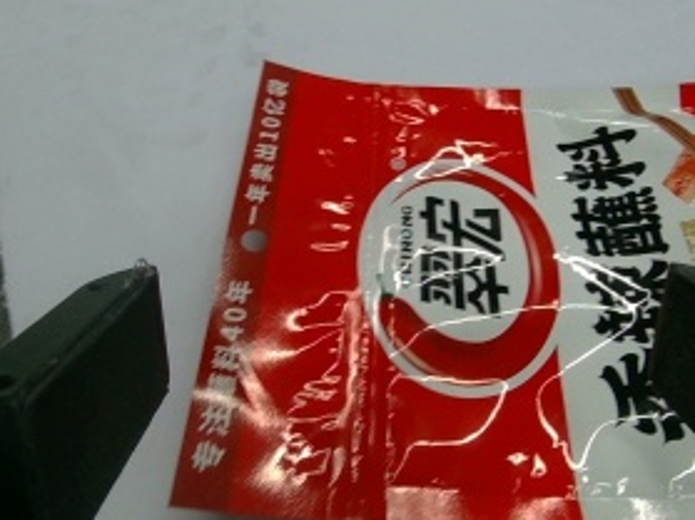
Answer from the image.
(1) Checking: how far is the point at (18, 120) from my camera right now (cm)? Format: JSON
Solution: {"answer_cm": 23.7}
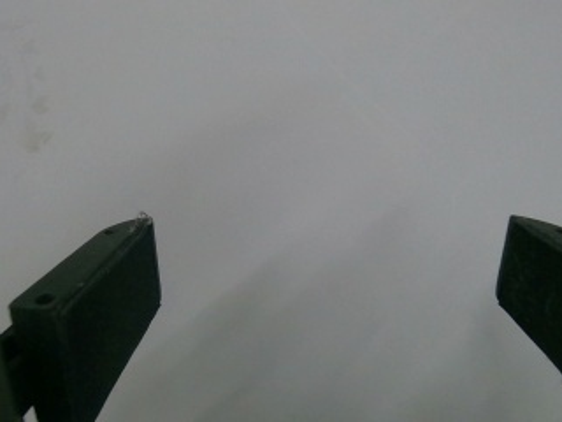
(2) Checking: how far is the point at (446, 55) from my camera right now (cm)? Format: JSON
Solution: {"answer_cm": 18.5}
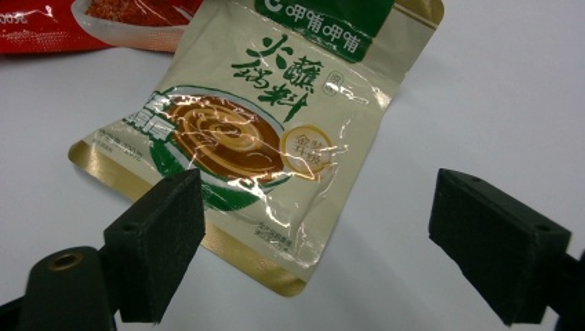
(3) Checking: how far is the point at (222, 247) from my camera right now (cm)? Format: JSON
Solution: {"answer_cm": 13.0}
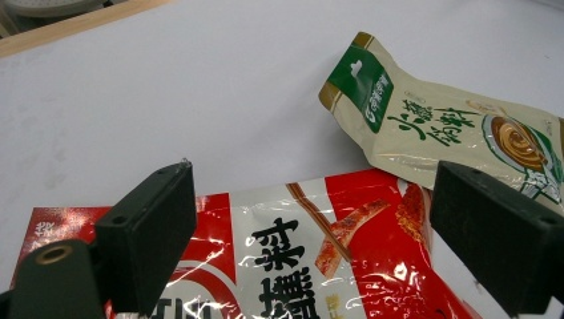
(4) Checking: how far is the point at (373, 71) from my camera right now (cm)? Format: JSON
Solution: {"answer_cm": 21.7}
